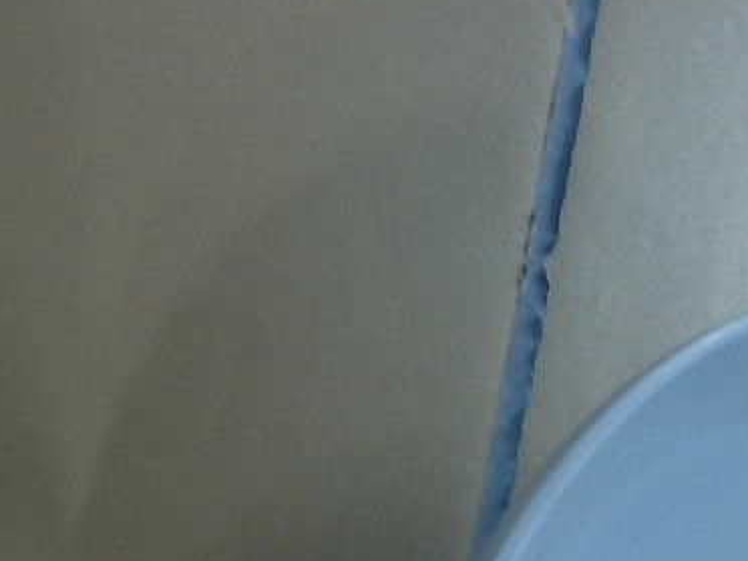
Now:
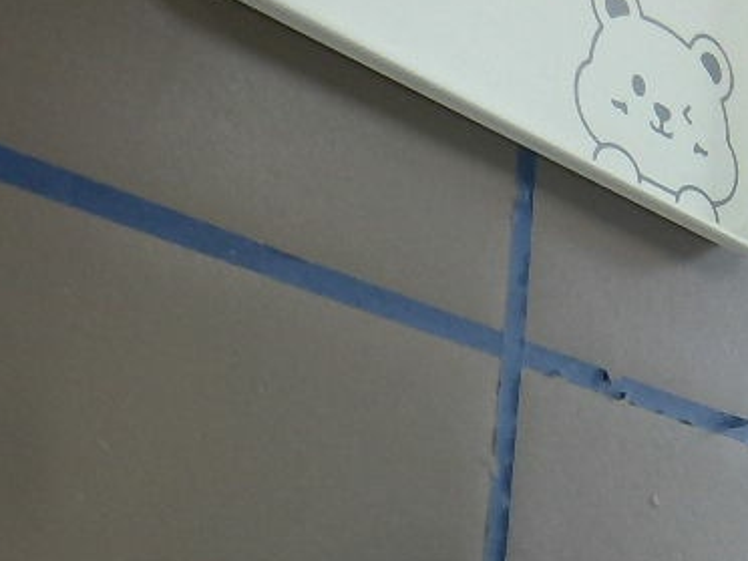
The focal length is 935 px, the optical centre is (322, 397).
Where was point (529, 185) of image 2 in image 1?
out of view
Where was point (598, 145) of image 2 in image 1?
out of view
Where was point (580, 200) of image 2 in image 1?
out of view
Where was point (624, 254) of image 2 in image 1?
out of view
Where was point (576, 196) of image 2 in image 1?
out of view
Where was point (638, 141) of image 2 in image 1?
out of view
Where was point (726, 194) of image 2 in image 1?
out of view
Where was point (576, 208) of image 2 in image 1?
out of view
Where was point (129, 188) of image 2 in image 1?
out of view
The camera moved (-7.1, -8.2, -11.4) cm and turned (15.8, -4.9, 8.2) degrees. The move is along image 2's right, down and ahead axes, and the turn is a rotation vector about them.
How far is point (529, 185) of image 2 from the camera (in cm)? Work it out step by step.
In image 1: out of view, so can't triangulate
Estimated depth ≈ 35.1 cm
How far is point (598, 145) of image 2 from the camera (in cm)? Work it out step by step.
In image 1: out of view, so can't triangulate
Estimated depth ≈ 36.4 cm
